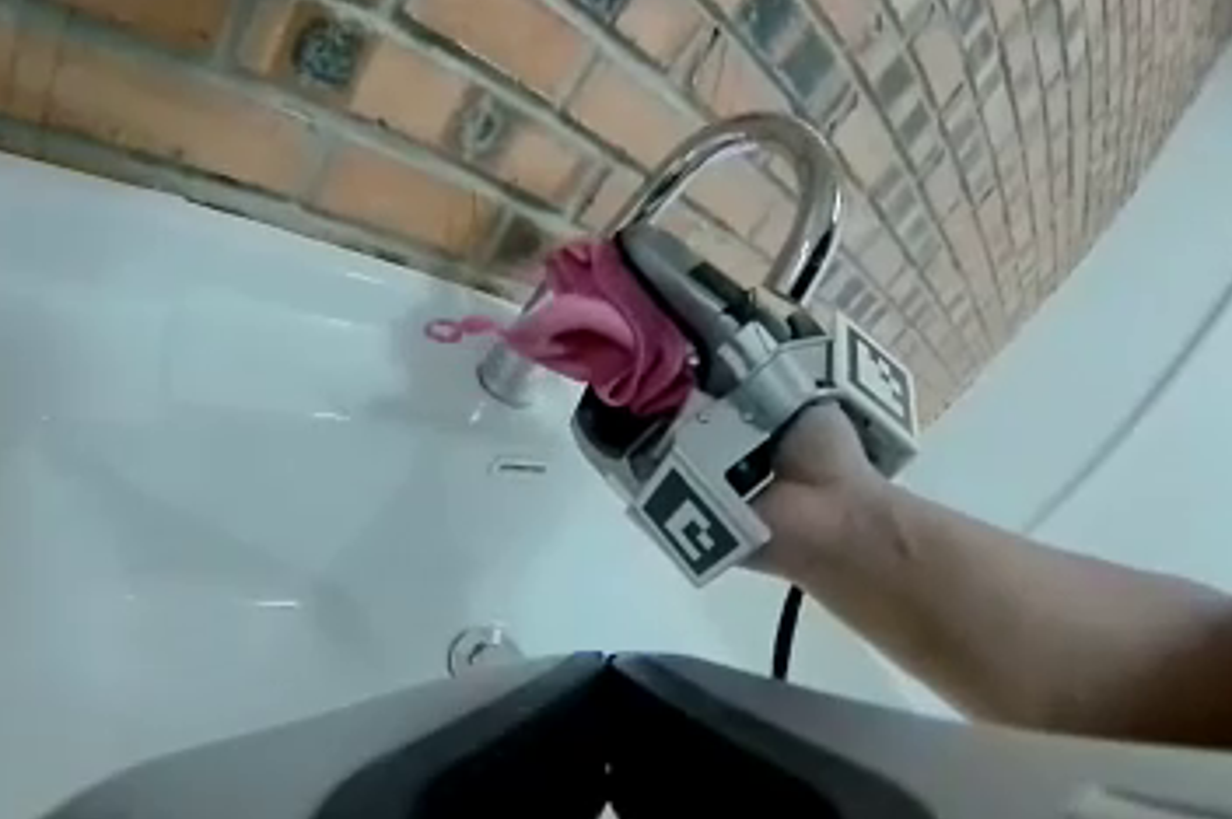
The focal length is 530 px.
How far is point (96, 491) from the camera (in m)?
0.212
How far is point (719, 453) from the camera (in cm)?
21.9
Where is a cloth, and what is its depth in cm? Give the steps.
Location: (600, 330)
Endpoints: (584, 383), (642, 284)
Apparent span = sqrt((642 - 584)^2 + (383 - 284)^2) = 115 px
Physical span ≈ 6.0 cm
Distance from the camera = focal length * physical span / apparent span = 530 * 6.0 / 115 = 27.7 cm
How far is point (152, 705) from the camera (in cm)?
20.1
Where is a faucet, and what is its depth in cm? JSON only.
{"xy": [803, 257], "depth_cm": 22.5}
